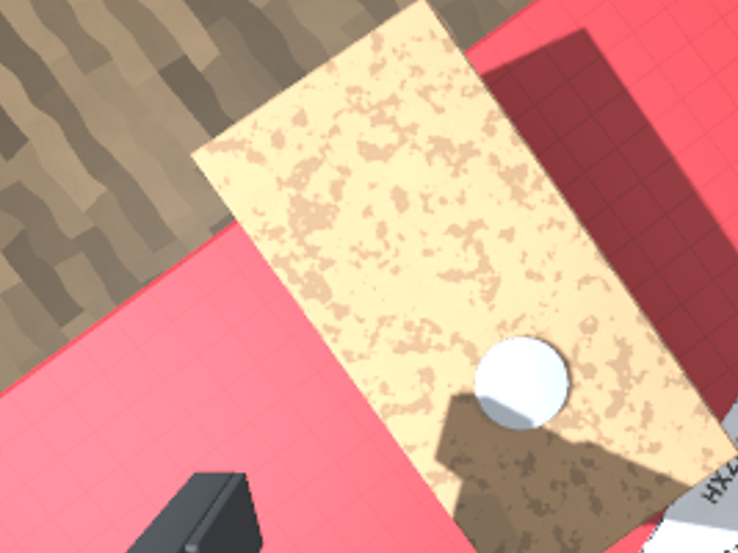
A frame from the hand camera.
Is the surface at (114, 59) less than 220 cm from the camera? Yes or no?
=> Yes.
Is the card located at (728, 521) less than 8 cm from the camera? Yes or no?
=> No.
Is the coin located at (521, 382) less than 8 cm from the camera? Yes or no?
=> No.
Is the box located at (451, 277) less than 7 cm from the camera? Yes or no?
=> No.
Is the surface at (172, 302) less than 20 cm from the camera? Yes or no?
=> No.
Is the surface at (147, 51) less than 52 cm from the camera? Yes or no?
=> No.
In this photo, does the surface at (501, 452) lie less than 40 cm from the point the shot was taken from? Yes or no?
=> Yes.
